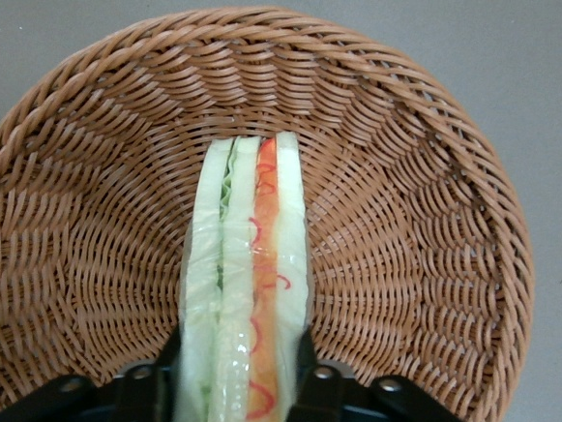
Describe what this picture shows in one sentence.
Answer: A black gripper is at a wrapped sandwich with white bread and an orange-red filling, over a round brown wicker basket on a grey surface.
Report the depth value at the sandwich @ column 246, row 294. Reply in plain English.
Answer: That's 138 mm.
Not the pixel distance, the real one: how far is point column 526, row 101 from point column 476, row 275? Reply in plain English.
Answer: About 115 mm, straight-line.
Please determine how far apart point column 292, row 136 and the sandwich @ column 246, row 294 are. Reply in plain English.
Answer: That's roughly 84 mm.
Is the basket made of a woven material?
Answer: Yes, the basket is woven.
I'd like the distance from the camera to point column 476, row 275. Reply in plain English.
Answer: It's 199 mm away.
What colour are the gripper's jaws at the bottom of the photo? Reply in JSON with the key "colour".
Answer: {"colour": "black"}
